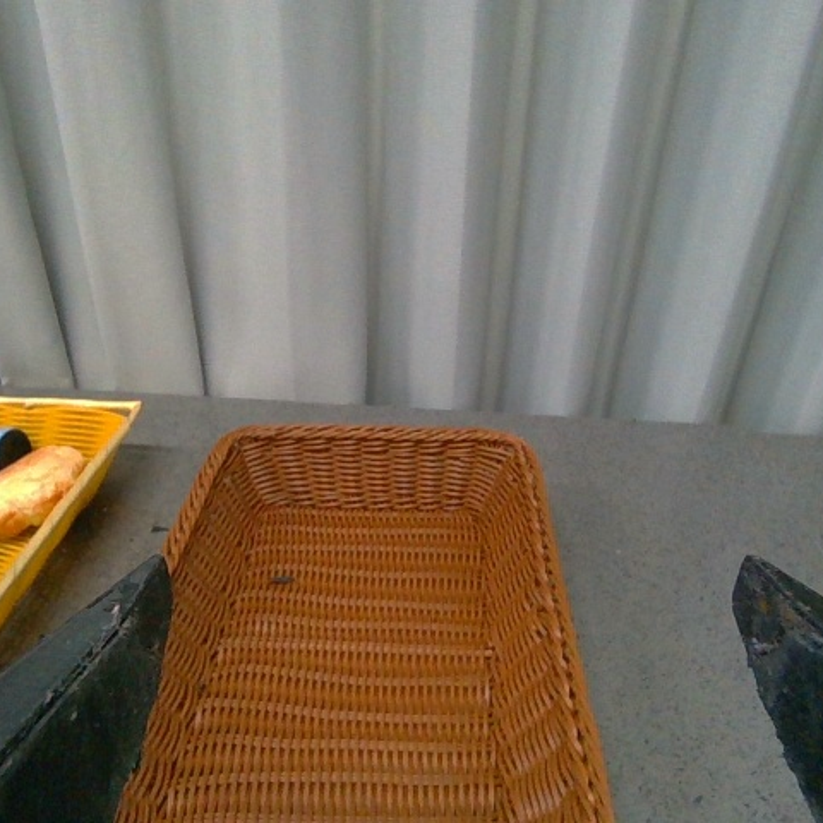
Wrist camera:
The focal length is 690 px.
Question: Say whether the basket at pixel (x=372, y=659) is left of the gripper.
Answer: Yes

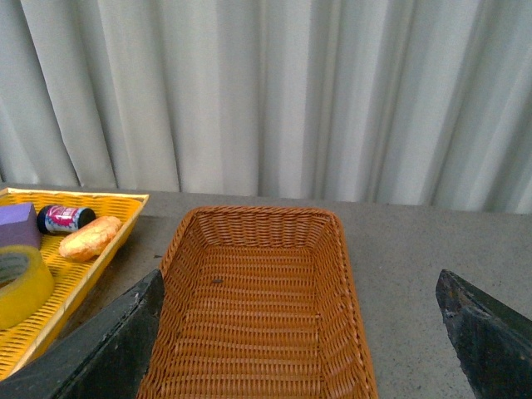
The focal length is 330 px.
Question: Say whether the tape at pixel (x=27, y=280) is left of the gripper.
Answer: Yes

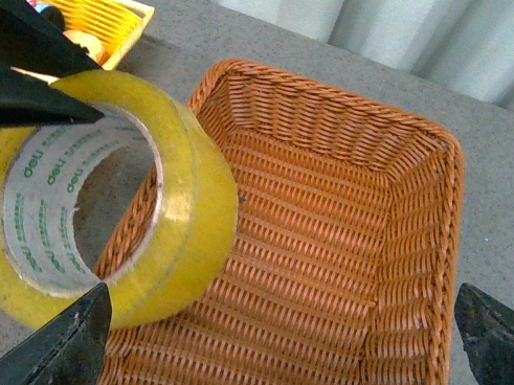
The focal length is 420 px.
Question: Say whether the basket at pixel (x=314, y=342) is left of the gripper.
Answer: No

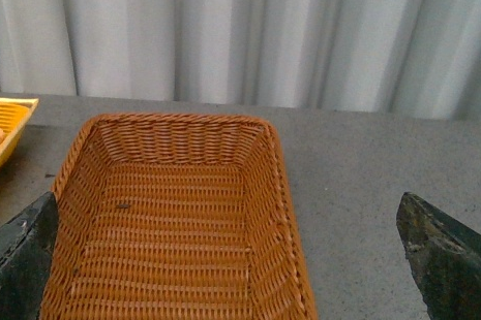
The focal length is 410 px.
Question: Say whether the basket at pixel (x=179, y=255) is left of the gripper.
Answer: Yes

